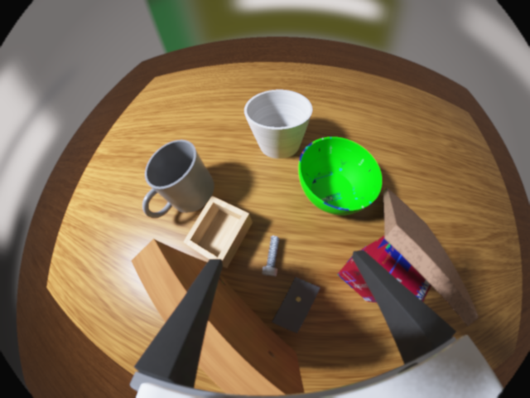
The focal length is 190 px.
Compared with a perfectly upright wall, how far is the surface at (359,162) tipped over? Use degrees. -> ~18 degrees
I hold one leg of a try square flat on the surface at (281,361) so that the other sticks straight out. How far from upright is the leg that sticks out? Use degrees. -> ~90 degrees
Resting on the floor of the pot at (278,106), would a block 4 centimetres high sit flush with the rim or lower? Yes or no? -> Yes
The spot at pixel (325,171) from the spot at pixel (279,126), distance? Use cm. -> ~13 centimetres
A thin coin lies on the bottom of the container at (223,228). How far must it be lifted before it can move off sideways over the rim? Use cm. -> ~3 centimetres
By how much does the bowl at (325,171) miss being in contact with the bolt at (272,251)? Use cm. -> ~6 centimetres
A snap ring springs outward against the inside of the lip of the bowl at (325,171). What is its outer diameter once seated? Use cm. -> ~11 centimetres
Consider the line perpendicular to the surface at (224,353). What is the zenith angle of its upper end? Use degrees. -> ~0 degrees
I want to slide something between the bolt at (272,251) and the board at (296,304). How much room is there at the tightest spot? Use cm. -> ~2 centimetres
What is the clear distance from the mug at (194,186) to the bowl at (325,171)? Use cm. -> ~13 centimetres
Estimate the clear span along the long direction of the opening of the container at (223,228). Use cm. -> ~6 centimetres
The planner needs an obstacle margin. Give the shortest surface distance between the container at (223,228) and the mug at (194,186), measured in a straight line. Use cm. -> ~2 centimetres
